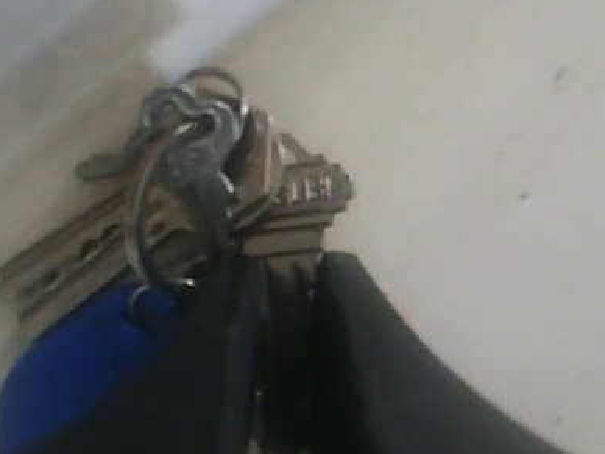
please estimate depth for the point at (462,139)
It's roughly 13.1 cm from the lens.

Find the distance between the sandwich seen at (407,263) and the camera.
I can't answer that: there isn't a sandwich in the photo.

What's the 3D distance the point at (524,3) to the point at (329,19)?
3.4 cm or so.

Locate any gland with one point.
I can't see the gland here.

